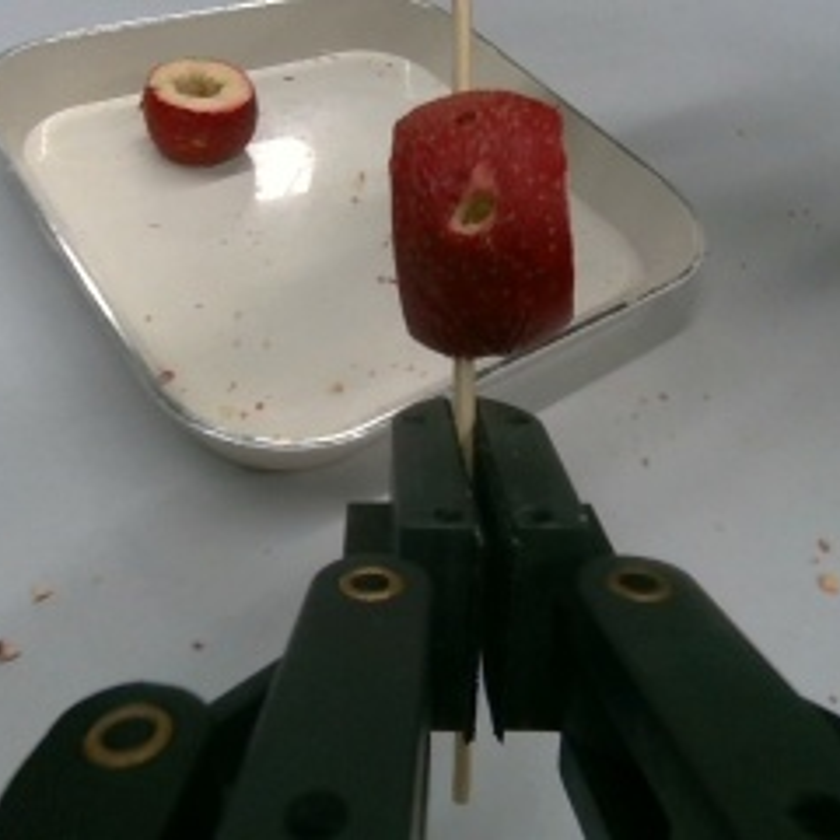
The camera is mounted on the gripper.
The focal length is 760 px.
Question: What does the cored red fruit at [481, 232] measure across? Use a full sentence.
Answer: The real-world width of the cored red fruit at [481, 232] is close to 1.9 centimetres.

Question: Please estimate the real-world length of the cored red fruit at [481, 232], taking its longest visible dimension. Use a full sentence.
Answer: Tip to tip, the cored red fruit at [481, 232] measures about 2.9 centimetres.

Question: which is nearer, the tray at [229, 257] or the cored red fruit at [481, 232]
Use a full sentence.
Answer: In the comparison between the tray at [229, 257] and the cored red fruit at [481, 232], the closer to the camera is the cored red fruit.

